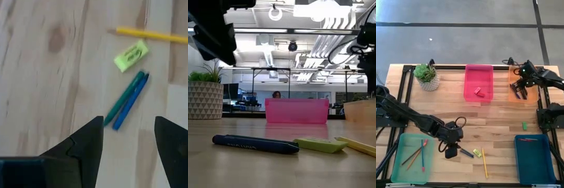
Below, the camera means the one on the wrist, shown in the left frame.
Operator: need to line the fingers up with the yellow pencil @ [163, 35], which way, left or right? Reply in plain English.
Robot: Pretty sure it's right.
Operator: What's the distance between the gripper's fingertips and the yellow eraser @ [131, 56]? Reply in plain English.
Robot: It measures 134 millimeters.
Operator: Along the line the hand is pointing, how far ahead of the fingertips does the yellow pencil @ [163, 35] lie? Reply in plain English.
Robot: The yellow pencil @ [163, 35]: 163 millimeters.
